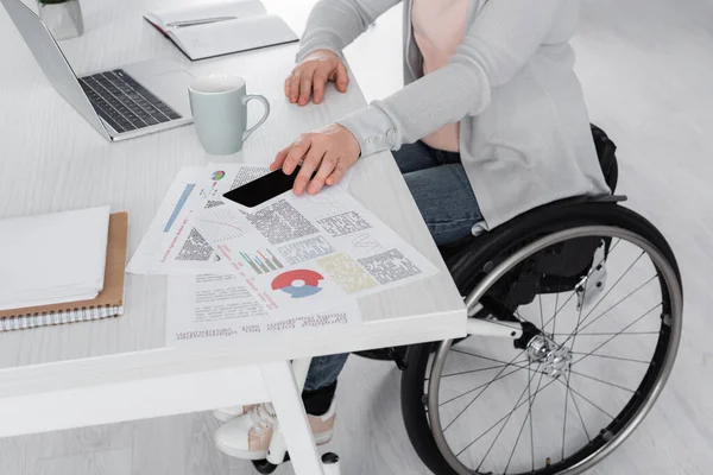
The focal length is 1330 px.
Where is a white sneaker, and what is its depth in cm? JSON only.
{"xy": [262, 431], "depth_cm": 201.1}
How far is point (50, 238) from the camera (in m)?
1.53
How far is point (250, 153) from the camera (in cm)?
171.4
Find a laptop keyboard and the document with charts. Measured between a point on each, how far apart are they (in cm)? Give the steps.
Laptop keyboard: pixel (125, 101), depth ~ 184.1 cm
Document with charts: pixel (310, 251), depth ~ 151.4 cm
Difference in the image plane ~ 33.8 cm
Depth difference = 184.1 - 151.4 = 32.7 cm
Distance = sqrt(difference in the image plane**2 + depth difference**2) = sqrt(33.8**2 + 32.7**2) = 47.0 cm
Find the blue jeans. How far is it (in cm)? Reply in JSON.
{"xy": [437, 213], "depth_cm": 186.8}
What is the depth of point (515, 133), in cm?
186.6
